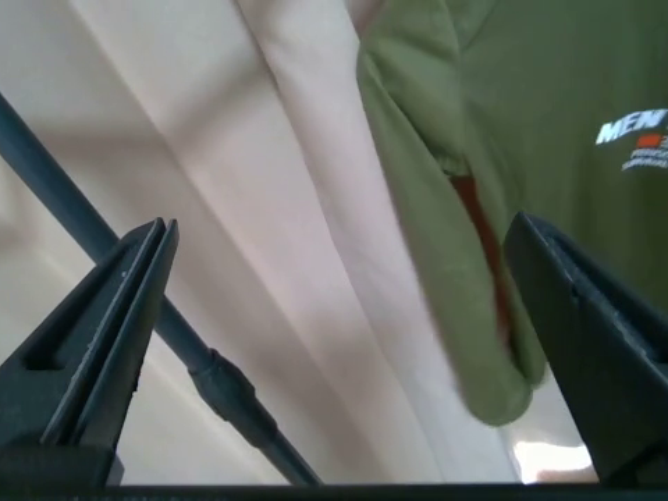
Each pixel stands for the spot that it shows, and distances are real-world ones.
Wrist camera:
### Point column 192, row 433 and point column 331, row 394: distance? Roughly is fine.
20 centimetres

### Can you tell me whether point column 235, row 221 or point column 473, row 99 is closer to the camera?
point column 473, row 99

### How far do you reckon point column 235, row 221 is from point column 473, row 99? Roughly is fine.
25 centimetres

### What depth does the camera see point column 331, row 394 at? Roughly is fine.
64 centimetres

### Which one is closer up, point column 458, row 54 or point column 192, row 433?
point column 458, row 54

